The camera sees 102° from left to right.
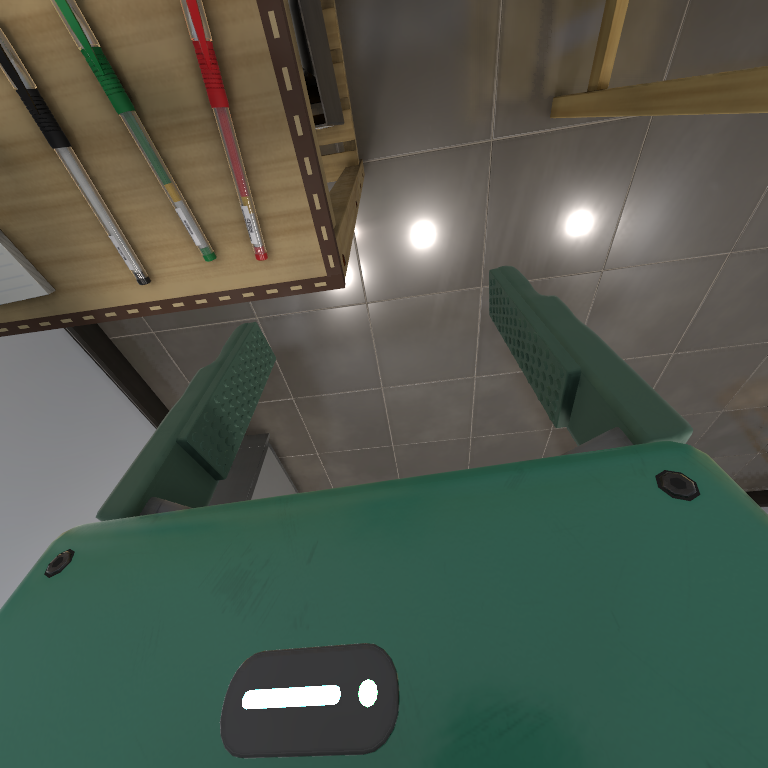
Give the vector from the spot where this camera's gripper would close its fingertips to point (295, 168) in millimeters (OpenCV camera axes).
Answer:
(-57, -121, 75)

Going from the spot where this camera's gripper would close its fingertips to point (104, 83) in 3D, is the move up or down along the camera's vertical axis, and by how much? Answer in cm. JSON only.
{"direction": "up", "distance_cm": 14.5}

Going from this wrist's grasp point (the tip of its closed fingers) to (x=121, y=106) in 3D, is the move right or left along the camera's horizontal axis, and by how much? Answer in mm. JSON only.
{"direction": "left", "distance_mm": 154}

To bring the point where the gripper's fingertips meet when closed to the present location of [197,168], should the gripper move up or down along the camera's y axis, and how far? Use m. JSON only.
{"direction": "up", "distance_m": 0.120}

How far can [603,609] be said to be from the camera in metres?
0.032

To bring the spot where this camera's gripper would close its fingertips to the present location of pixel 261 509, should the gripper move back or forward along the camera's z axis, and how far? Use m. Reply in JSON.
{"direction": "back", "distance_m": 0.092}

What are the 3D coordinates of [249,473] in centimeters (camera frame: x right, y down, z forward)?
(-58.9, 39.2, 135.6)

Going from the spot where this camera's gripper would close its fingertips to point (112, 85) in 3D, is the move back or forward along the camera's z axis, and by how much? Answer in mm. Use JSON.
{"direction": "forward", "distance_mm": 39}

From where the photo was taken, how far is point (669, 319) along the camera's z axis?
1.171 meters

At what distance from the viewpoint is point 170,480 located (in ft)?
0.283

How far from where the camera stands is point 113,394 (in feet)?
3.839

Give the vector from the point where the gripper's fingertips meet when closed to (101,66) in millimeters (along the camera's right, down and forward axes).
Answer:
(-156, -151, 34)

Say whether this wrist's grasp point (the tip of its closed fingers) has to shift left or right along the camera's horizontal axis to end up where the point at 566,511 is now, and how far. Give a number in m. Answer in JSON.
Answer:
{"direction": "right", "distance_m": 0.029}

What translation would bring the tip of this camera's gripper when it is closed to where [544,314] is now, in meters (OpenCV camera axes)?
(0.054, 0.009, -0.048)

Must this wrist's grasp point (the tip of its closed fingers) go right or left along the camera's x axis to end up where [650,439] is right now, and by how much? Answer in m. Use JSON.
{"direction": "right", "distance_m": 0.055}

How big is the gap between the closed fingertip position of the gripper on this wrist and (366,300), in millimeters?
988

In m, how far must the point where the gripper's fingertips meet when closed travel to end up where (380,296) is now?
0.980

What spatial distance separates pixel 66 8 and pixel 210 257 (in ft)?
0.428
